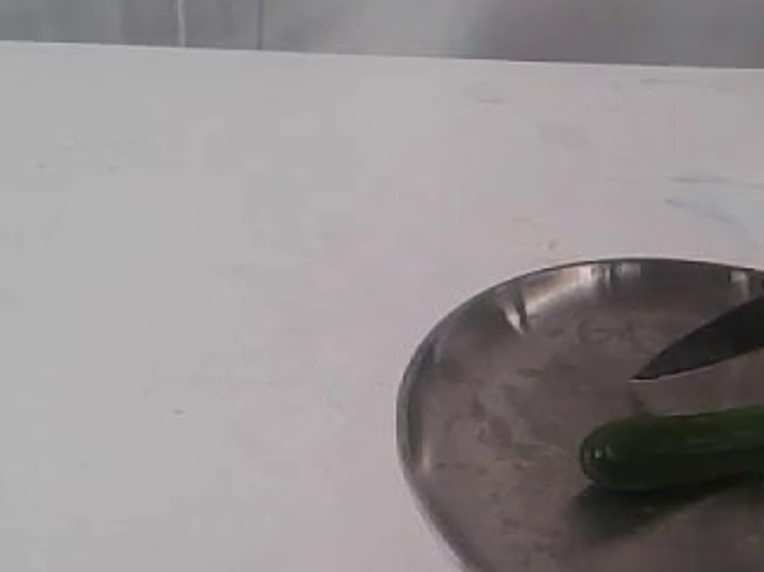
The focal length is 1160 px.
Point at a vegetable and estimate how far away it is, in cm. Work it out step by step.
Location: (644, 452)
Edge pixels: (680, 417), (686, 485)
Size in the image = sqrt((686 - 680)^2 + (485 - 417)^2) = 68 px
True size: about 2.4 cm
Distance = focal length * true size / size in the image = 1160 * 2.4 / 68 = 40.9 cm
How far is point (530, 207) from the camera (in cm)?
57.8
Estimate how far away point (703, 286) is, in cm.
51.3
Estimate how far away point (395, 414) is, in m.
0.402
